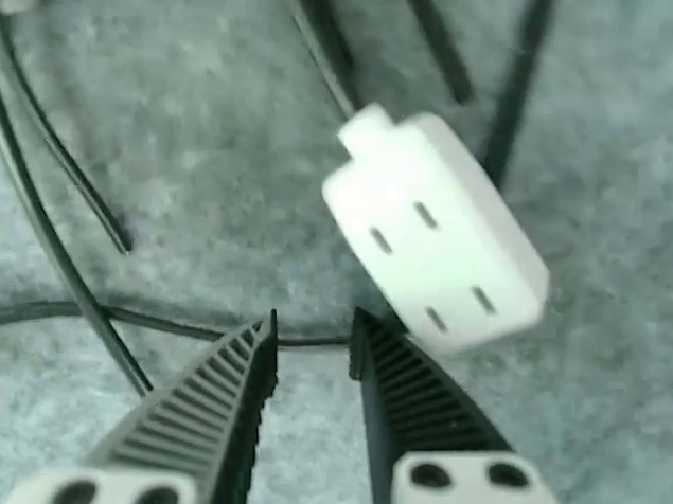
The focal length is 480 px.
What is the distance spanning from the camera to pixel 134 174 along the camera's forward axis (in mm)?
113

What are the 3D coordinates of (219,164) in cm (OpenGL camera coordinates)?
(-2.7, 2.0, -11.2)

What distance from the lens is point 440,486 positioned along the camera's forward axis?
0.247 feet

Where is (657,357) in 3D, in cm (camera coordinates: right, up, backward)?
(8.5, -2.8, -13.1)

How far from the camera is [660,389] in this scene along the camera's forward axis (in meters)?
0.14

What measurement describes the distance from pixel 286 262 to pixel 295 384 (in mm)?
33

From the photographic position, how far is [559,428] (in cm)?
13.9

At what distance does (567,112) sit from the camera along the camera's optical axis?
10.9 cm

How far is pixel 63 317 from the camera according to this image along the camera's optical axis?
123mm

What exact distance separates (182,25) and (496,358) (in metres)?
0.11

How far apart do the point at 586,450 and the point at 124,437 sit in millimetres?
126

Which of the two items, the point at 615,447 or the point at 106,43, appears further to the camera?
the point at 615,447

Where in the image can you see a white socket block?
(436, 237)

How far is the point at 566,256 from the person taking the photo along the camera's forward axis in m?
0.12

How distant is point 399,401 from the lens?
9.3 cm
